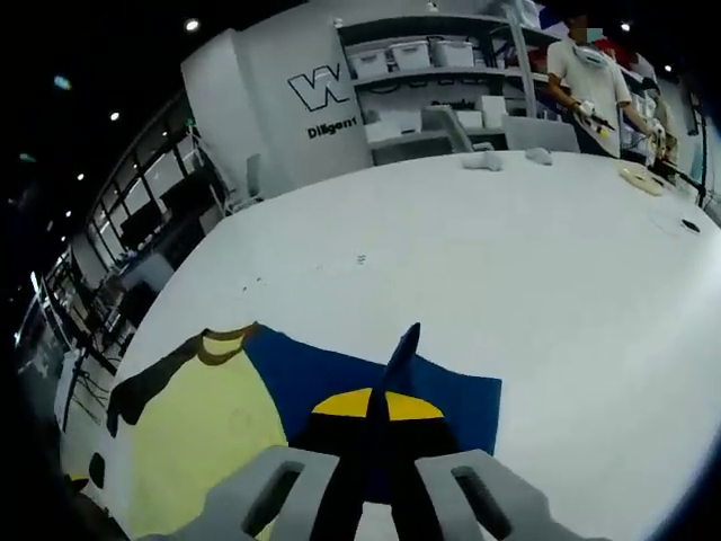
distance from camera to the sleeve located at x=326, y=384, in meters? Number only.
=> 0.220
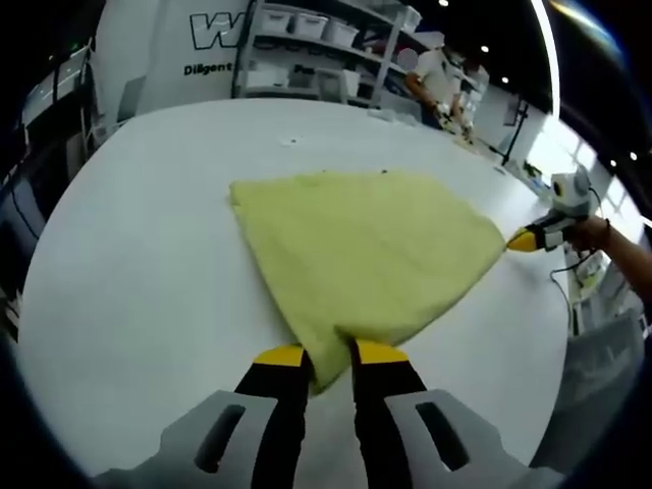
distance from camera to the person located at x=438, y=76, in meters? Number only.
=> 1.107
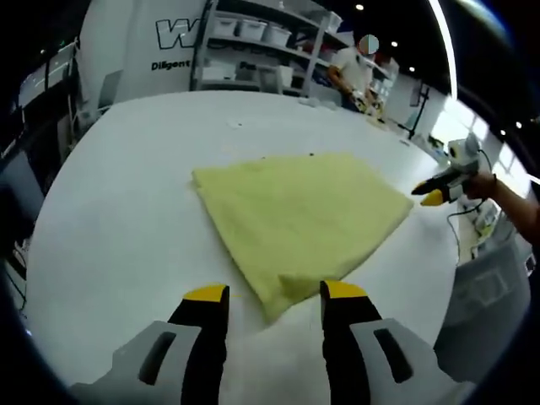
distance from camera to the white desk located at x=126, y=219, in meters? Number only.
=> 0.159
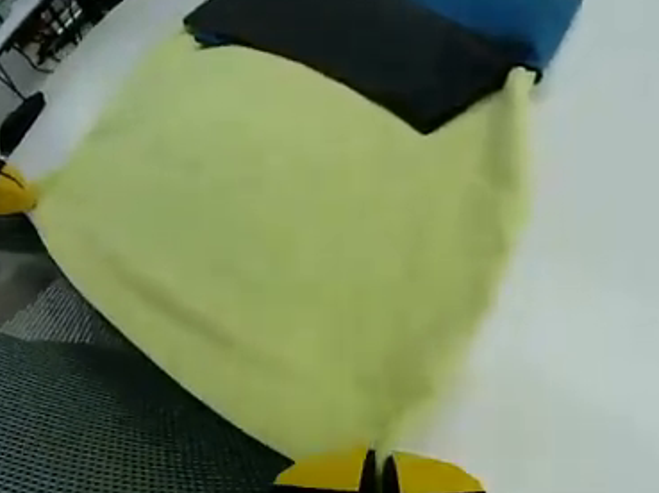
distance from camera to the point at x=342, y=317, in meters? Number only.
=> 0.161
